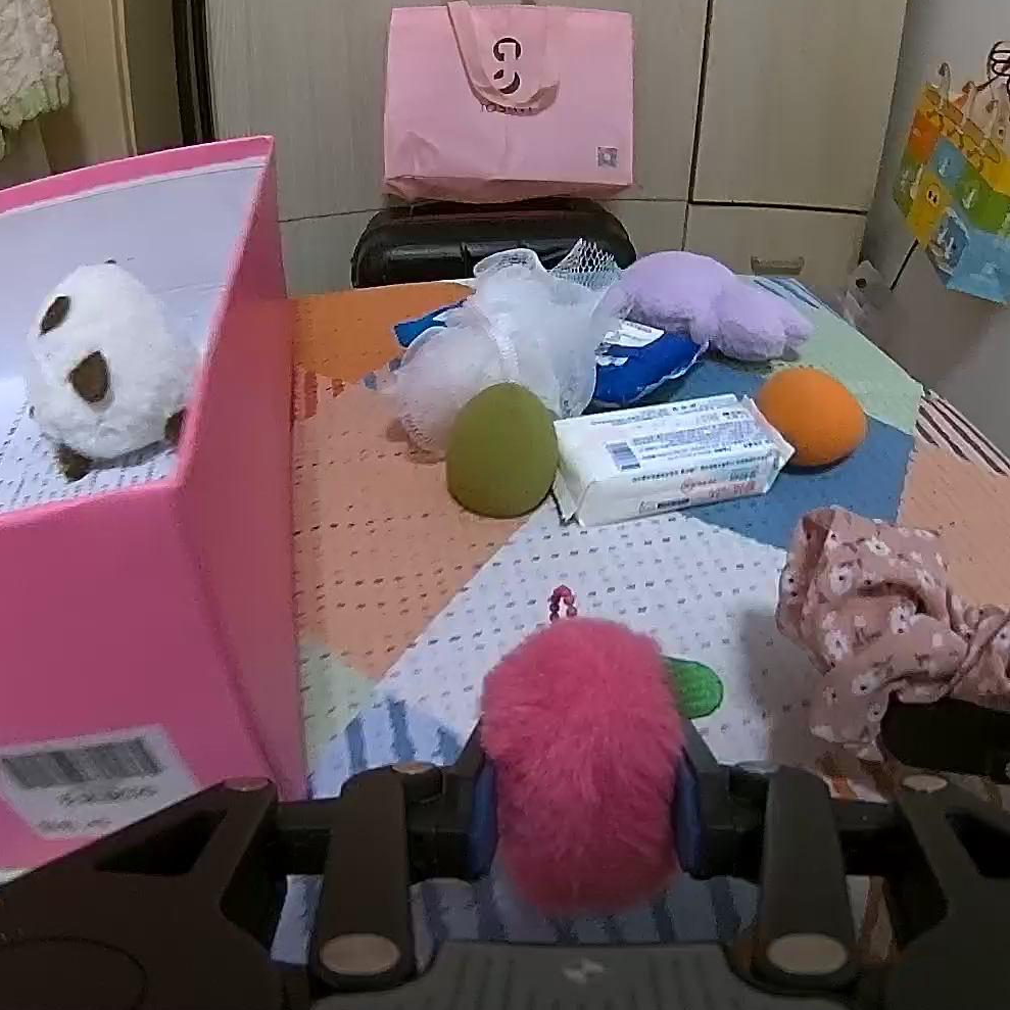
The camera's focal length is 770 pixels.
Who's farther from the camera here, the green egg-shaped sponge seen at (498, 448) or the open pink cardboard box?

The green egg-shaped sponge

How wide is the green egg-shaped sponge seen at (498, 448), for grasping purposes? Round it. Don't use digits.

Four centimetres

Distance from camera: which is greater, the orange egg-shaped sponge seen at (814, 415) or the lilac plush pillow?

The lilac plush pillow

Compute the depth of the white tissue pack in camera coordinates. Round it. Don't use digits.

Twenty-seven centimetres

